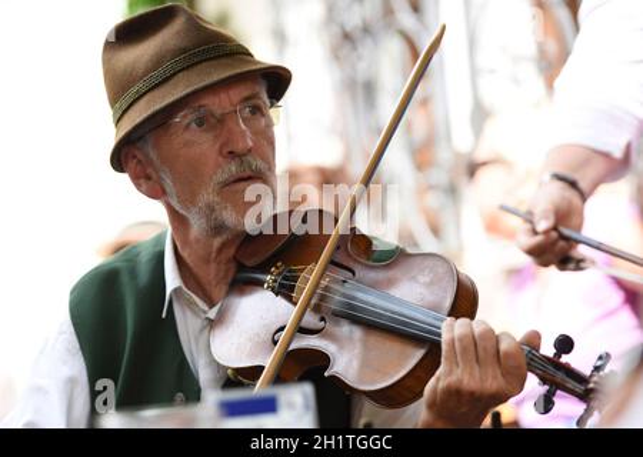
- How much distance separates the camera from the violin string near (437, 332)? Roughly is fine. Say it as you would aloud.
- Six feet.
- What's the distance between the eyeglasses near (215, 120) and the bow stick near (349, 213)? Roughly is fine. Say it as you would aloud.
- One foot.
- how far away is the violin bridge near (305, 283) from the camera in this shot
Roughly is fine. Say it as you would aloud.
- Seven feet.
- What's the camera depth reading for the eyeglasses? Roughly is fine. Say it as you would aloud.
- Seven feet.
